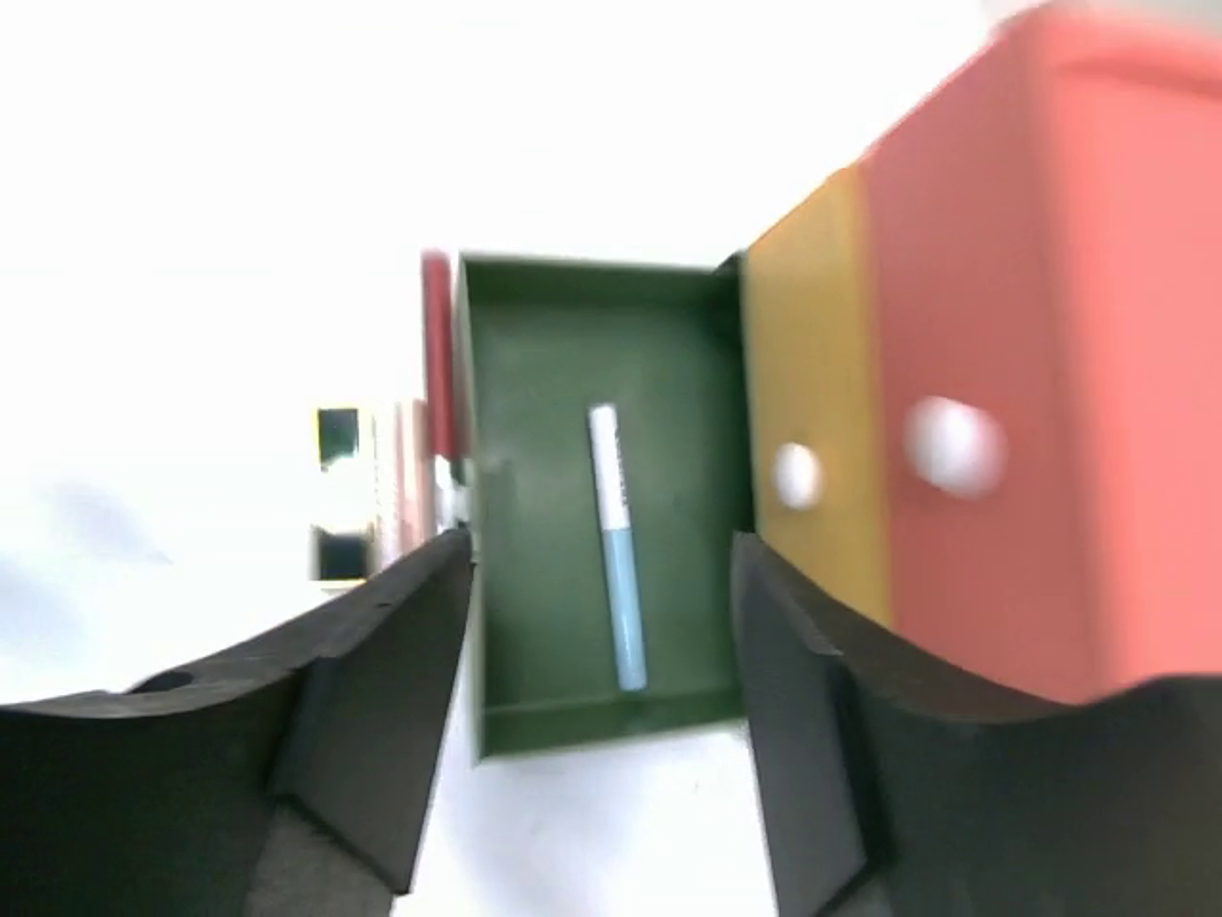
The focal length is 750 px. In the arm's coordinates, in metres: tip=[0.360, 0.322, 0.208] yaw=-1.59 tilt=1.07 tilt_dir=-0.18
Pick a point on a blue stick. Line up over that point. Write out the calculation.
Blue stick: at (615, 545)
Where the gripper would land: (493, 569)
Offset right in the picture ≈ 0.054 m
Offset up in the picture ≈ 0.011 m
Picture right, in the arm's axes = (cos(yaw), sin(yaw)) = (cos(-1.59), sin(-1.59)) = (-0.019, -1.000)
Picture up, in the arm's axes = (-sin(yaw), cos(yaw)) = (1.000, -0.019)
Move = offset right × picture right + offset up × picture up = 0.054 × (-0.019, -1.000) + 0.011 × (1.000, -0.019) = (0.010, -0.054) m
New position = tip + move = (0.360, 0.322) + (0.010, -0.054) = (0.370, 0.268) m
Length of the move = √(0.010² + (-0.054)²) = 0.055 m
Lined up to begin with (within 0.02 m)? 0.055 ≥ 0.02, so no
